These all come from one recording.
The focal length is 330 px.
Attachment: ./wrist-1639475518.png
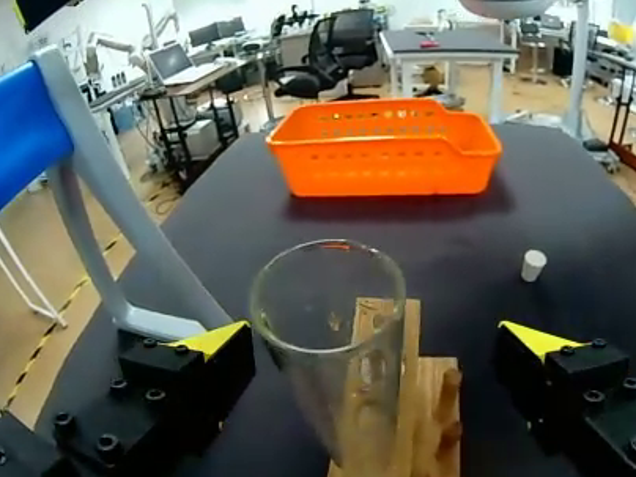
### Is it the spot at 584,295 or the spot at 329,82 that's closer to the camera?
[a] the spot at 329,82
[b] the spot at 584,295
b

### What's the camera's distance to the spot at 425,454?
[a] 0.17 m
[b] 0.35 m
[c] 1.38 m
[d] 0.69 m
a

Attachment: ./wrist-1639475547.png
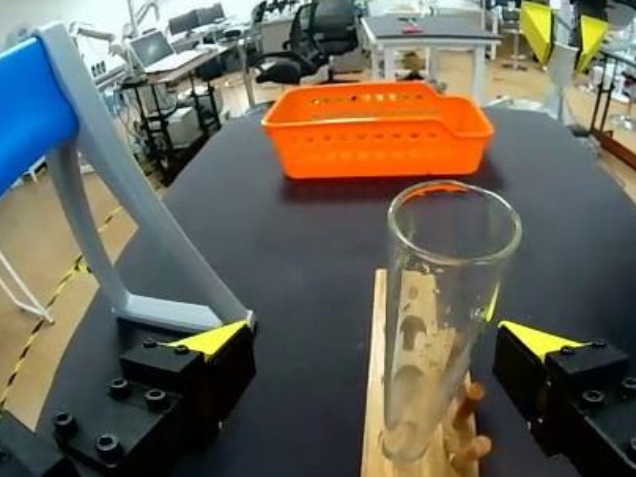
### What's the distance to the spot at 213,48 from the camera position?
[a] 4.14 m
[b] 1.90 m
b

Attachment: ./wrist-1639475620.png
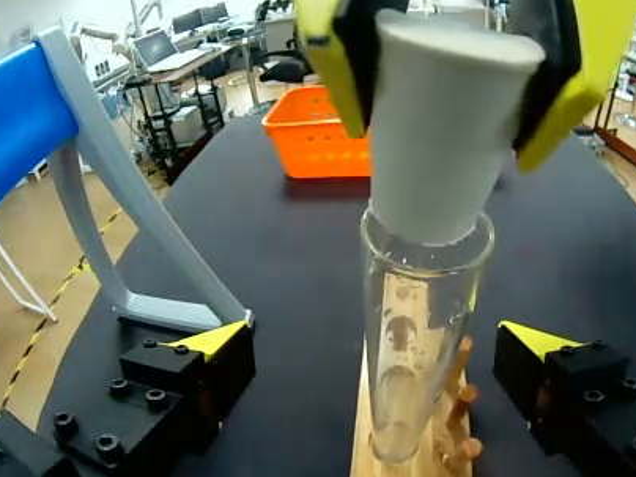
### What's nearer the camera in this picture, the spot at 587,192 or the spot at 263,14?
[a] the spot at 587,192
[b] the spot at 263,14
a

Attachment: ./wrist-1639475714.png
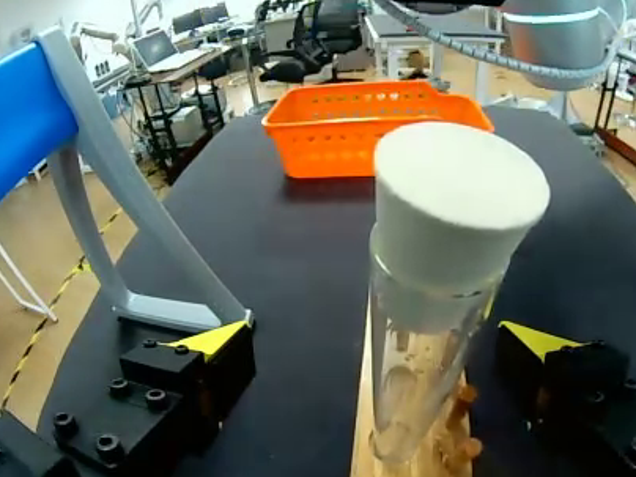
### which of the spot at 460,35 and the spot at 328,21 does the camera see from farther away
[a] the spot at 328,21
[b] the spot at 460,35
a

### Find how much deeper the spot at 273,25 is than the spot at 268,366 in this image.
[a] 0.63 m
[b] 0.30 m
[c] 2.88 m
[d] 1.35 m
c

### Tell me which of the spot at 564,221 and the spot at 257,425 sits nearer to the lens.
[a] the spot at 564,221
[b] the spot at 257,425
b

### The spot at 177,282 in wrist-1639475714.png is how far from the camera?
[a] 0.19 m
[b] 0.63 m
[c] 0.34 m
c

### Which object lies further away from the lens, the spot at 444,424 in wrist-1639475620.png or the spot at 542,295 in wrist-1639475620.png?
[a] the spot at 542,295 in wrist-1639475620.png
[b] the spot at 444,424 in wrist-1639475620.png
a

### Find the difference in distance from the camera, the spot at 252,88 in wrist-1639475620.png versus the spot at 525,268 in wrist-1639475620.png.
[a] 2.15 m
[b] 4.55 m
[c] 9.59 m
a

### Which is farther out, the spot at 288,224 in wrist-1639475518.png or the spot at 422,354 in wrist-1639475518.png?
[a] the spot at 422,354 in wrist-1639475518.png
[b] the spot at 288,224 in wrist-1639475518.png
b

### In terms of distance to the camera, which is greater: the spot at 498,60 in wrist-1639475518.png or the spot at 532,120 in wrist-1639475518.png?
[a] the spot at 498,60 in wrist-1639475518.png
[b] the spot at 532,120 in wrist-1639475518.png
b

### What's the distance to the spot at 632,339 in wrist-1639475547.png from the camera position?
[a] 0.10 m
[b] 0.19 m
b

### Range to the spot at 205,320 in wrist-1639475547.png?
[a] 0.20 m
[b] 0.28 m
b

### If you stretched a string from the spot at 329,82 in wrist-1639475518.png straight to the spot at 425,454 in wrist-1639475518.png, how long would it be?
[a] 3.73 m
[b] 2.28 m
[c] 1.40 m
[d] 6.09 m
b

